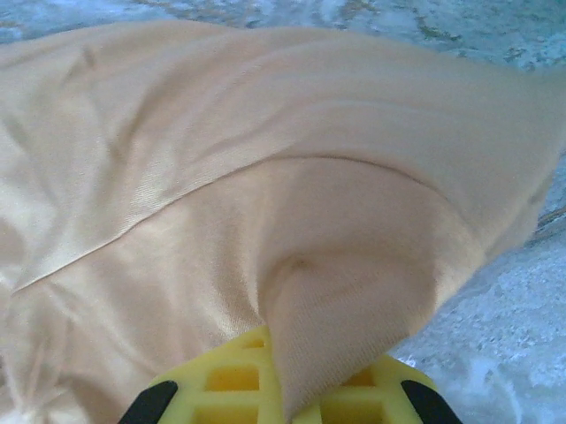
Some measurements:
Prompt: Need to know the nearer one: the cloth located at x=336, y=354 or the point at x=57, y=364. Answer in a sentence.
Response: The cloth located at x=336, y=354 is nearer the lens.

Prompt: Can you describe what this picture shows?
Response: Yellow gripper fingers are at a piece of peach-coloured fabric with a curved seam, which lies over a grey mottled surface.

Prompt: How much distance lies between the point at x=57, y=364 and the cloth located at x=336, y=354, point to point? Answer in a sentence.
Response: That's roughly 133 millimeters.

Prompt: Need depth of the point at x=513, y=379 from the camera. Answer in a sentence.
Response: It's 138 millimeters away.

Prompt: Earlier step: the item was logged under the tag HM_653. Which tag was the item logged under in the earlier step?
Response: The item was logged under the tag HM_653.

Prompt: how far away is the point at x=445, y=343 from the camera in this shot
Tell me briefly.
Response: 138 millimeters or so.

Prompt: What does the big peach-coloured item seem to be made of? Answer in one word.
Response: Fabric

